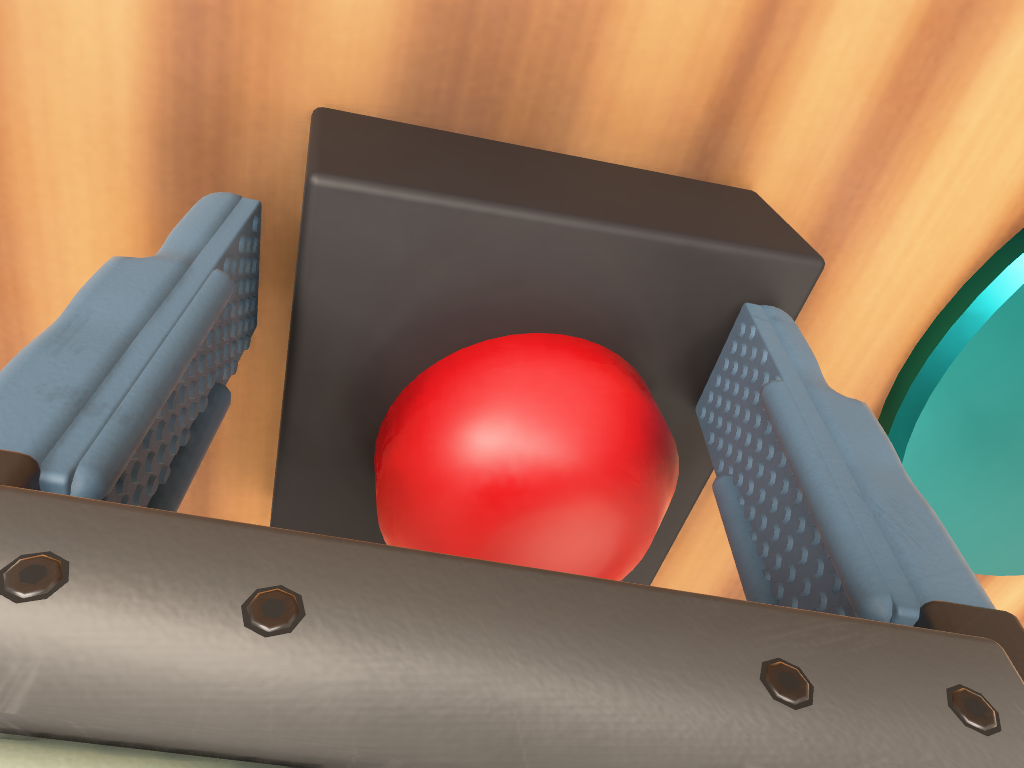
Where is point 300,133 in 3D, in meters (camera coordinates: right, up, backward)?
(-0.042, 0.050, -0.150)

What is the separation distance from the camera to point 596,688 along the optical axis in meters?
0.060

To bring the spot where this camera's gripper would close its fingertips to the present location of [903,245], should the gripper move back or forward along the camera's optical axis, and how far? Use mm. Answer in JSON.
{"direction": "forward", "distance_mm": 41}

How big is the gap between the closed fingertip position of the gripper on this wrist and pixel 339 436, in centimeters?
4.1

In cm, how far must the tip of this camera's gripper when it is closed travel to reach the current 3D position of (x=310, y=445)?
4.6

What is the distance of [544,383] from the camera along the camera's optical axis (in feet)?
0.444

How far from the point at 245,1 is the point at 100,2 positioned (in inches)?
0.95

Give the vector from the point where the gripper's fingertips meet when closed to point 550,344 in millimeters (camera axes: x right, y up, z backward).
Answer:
(10, -7, 8)

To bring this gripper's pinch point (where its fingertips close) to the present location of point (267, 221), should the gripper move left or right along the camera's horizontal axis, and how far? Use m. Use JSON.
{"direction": "left", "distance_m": 0.049}

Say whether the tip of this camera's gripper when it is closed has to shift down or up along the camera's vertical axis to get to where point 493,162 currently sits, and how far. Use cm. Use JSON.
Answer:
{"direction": "up", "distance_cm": 2.8}

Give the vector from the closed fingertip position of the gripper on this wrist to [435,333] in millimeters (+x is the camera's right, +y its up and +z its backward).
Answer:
(-12, -5, 10)

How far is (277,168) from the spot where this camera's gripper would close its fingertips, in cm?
5.3

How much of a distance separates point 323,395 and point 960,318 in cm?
16.8

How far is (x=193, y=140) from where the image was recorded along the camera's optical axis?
0.148 meters

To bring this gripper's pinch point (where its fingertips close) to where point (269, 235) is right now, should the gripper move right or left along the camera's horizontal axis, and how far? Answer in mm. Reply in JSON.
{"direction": "left", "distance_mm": 49}

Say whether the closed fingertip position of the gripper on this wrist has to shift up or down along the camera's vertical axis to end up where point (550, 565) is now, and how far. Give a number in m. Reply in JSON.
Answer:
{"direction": "down", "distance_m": 0.049}

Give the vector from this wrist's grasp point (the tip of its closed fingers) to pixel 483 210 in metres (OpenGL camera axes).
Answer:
(-0.002, 0.015, 0.023)

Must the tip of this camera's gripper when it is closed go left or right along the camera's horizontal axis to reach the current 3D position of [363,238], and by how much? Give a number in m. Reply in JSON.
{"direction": "left", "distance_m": 0.022}

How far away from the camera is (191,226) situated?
124mm
